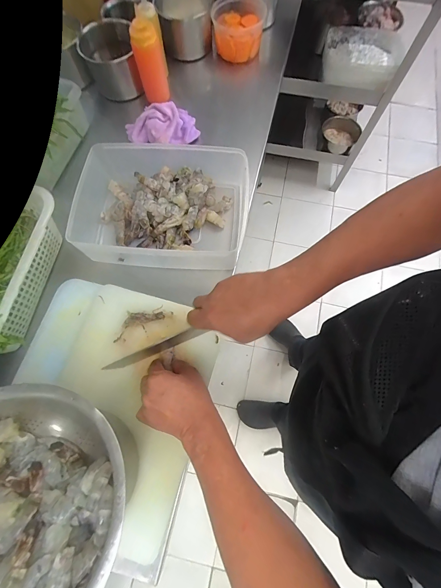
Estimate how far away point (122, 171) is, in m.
0.54
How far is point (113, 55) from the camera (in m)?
0.66
